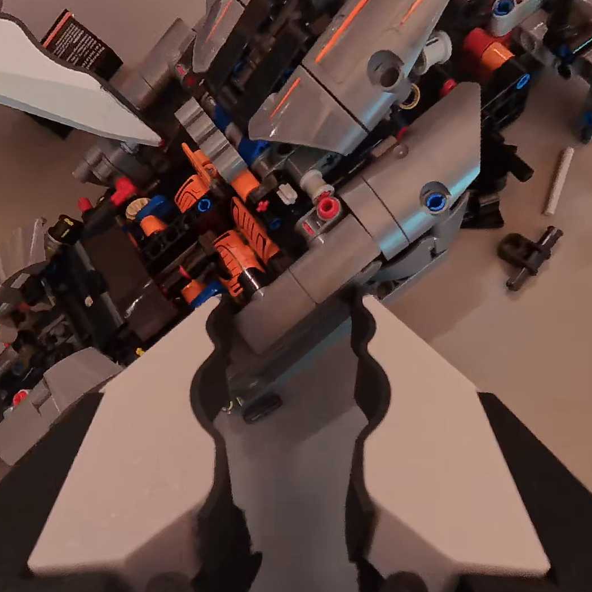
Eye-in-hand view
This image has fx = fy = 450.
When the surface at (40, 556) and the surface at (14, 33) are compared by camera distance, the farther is the surface at (14, 33).
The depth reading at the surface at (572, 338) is 6 inches.
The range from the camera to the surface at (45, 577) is 2 inches.
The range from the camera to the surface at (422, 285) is 7 inches.
